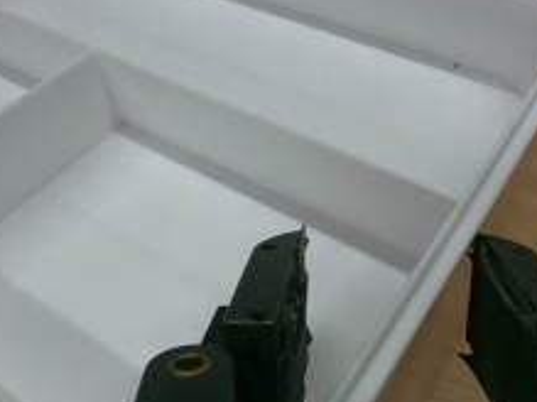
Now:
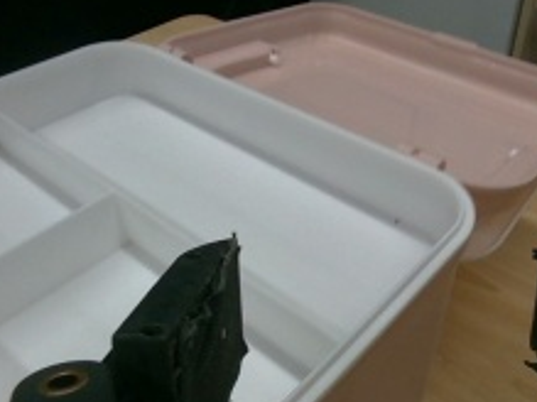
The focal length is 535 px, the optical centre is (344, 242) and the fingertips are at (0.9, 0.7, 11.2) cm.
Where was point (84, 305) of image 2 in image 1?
[82, 205]
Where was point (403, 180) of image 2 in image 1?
[468, 6]
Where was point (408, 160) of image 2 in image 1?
out of view
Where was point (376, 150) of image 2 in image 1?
out of view
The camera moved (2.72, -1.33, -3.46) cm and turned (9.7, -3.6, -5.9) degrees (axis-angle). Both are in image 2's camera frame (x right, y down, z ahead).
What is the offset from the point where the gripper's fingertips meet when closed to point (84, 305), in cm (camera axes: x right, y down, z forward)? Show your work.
Match in image 1: (82, 205)
Lens distortion: small
With the camera's turn undone = (82, 205) rotated by (-9.7, 3.6, 5.9) degrees = (123, 271)
Shift in x = 123 − 84 = 39 px
Pixels from centre = 123 − 344 = -221 px
Depth = (focal length × move right − pixels from centre × move ahead) / shift = (535 × 2.72 − (-221) × (-3.46)) / 39 = (1455.2 − 764.66) / 39 = 690.54 / 39 = 17.7 cm
Right of the camera = (x − centre x) × depth / focal length = (84 − 344) × 17.7 / 535 = -8.6 cm
Down from the camera = (y − centre y) × depth / focal length = (305 − 242) × 17.7 / 535 = 2.1 cm
Offset = (right, down, depth) − fingertips = (-8.6, 2.1, 17.7) − (0.9, 0.7, 11.2) = (-9.5, 1.4, 6.5) cm
If I closed now, would that point be between the fingertips? no
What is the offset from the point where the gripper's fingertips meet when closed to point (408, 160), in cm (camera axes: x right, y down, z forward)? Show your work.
Match in image 1: out of view, so can't triangulate
Depth by eye ≈ 19.3 cm
Right of the camera = (x − centre x) × depth / focal length = (408 − 344) × 19.3 / 535 = 2.3 cm
Down from the camera = (y − centre y) × depth / focal length = (160 − 242) × 19.3 / 535 = -3.0 cm
Offset = (right, down, depth) − fingertips = (2.3, -3.0, 19.3) − (0.9, 0.7, 11.2) = (1.4, -3.7, 8.1) cm
If I closed now, would that point be between the fingertips? no
